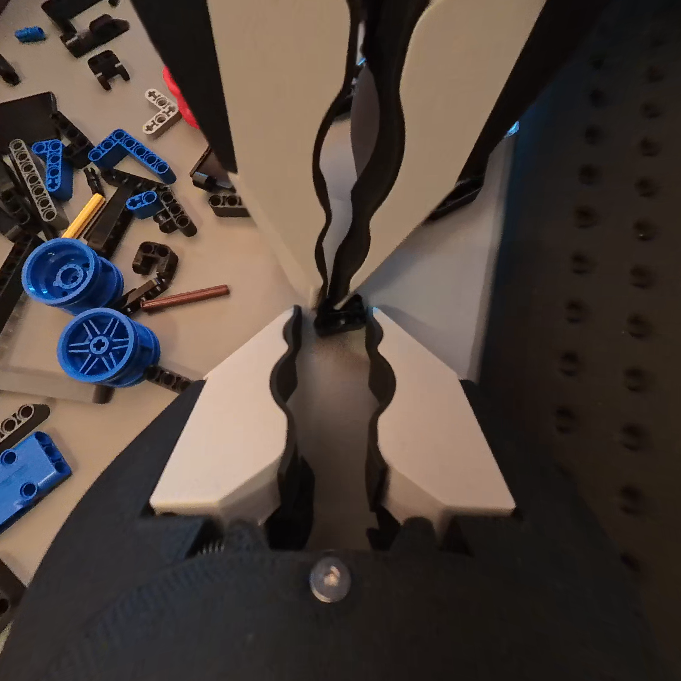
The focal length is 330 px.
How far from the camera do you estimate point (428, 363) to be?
0.329 feet

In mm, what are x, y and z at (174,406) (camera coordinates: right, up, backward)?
(-42, -17, -84)

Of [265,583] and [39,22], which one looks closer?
[265,583]

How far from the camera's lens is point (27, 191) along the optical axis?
0.559 feet

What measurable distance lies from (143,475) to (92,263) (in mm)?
114

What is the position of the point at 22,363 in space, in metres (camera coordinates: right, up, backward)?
(-0.145, -0.011, -0.148)

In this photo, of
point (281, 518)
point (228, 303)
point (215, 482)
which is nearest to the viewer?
point (215, 482)

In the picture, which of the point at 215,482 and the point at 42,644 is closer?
the point at 42,644

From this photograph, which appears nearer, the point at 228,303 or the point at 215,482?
the point at 215,482

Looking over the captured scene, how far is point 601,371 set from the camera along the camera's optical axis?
129 mm

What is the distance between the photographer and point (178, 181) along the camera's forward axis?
0.571 feet

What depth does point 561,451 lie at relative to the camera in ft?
0.399

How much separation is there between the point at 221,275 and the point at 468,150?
11.8cm

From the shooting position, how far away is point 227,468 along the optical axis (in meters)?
0.068

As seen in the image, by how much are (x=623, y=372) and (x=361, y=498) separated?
112mm

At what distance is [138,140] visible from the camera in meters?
0.180

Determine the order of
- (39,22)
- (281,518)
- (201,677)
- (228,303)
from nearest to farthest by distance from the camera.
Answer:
1. (201,677)
2. (281,518)
3. (228,303)
4. (39,22)

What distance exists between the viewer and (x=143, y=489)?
6.4 centimetres

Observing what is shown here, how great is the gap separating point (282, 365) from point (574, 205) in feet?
0.470

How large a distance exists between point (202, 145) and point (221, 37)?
140mm

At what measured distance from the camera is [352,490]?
0.135 m

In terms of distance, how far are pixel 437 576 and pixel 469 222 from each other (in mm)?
158

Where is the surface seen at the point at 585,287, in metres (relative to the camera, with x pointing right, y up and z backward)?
(0.099, 0.021, -0.138)
